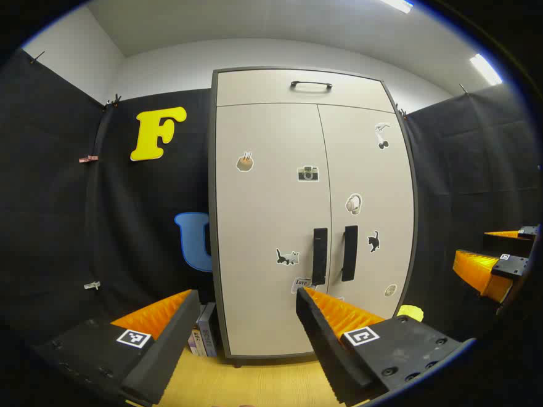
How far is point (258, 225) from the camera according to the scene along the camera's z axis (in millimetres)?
426

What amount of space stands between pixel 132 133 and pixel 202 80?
536mm

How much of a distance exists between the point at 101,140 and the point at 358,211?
116.8 centimetres

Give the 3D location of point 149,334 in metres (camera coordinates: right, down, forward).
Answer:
(-0.061, 0.080, 0.067)

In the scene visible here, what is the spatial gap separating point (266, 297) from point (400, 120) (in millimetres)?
639

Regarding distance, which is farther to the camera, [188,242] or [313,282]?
[188,242]

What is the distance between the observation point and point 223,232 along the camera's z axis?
41.9cm

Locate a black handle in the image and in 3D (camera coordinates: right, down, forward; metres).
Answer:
[312, 85], at (0.126, -0.369, 0.449)

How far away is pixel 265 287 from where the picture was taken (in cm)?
42.6

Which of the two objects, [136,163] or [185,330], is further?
[136,163]

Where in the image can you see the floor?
(246,385)

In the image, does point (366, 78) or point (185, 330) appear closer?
point (185, 330)

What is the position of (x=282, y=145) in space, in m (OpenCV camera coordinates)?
(0.028, -0.150, 0.435)

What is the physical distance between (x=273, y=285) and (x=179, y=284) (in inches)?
23.93

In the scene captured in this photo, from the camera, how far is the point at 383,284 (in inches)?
15.90

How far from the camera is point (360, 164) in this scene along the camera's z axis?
1.426 feet

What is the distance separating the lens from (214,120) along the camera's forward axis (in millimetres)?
426

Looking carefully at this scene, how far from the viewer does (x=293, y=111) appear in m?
0.44

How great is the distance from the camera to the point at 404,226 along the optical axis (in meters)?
0.41

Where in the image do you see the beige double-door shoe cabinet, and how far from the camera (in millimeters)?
(283, 221), 430 millimeters
